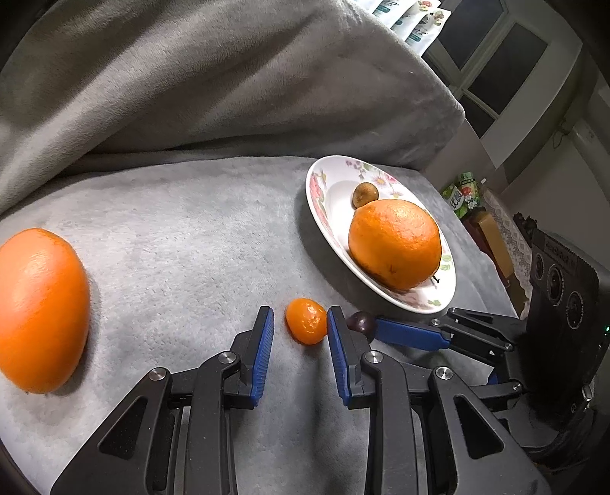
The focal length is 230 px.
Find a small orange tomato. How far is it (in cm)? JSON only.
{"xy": [305, 316], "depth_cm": 12.6}
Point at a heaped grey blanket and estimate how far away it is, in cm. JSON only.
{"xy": [225, 78], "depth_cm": 13.3}
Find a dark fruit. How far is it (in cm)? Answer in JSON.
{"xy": [361, 322], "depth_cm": 13.8}
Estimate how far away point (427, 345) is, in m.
0.134
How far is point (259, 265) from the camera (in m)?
0.151
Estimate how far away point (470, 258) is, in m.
0.321
